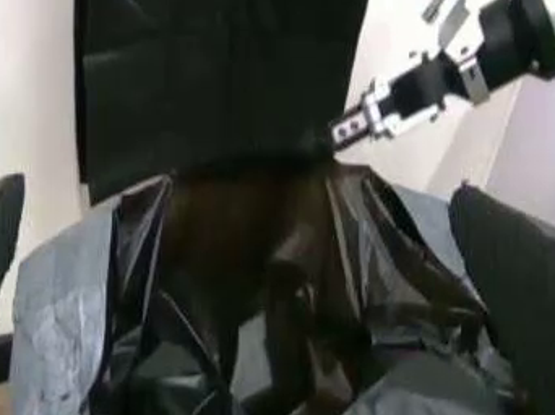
(1) Is the point at x=487, y=179 more in the foreground than the point at x=8, y=156? Return JSON.
Solution: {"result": false}
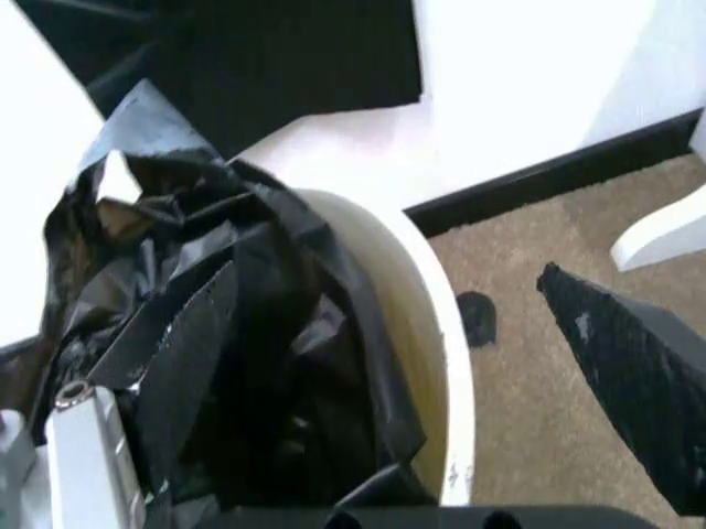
(2) Is the point at x=640, y=181 more in the foreground than the point at x=158, y=65? Return JSON.
Solution: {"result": false}
